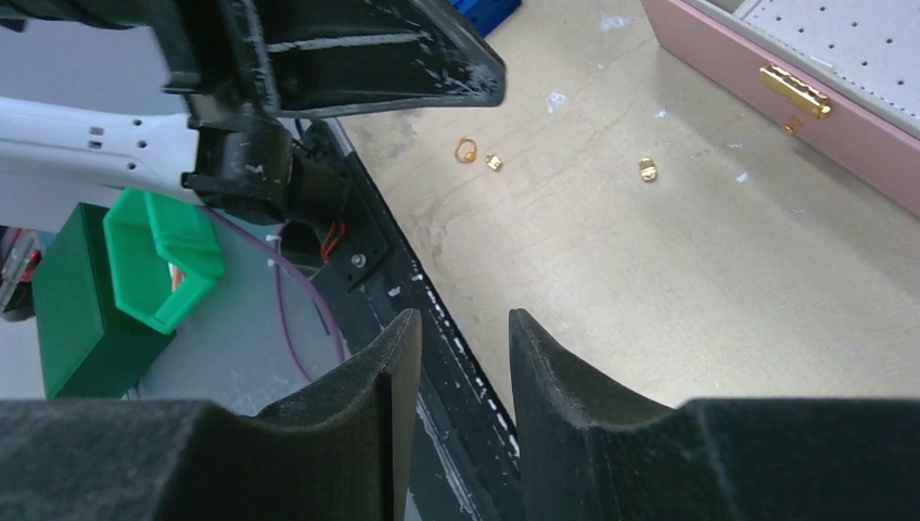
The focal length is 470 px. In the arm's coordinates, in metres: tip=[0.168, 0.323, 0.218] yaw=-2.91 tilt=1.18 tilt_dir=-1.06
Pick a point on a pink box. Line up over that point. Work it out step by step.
Pink box: at (867, 132)
Spot straight below the gripper: (637, 339)
Offset right in the picture ≈ 0.126 m
Offset up in the picture ≈ 0.086 m
Picture right, in the arm's axes = (cos(yaw), sin(yaw)) = (cos(-2.91), sin(-2.91)) = (-0.973, -0.230)
Picture up, in the arm's axes = (-sin(yaw), cos(yaw)) = (0.230, -0.973)
Move = offset right × picture right + offset up × picture up = 0.126 × (-0.973, -0.230) + 0.086 × (0.230, -0.973) = (-0.103, -0.113) m
Target = tip + move = (0.168, 0.323) + (-0.103, -0.113) = (0.065, 0.210) m
Length of the move = √((-0.103)² + (-0.113)²) = 0.153 m
Lined up before moving (within 0.02 m)? 0.153 ≥ 0.02, so no
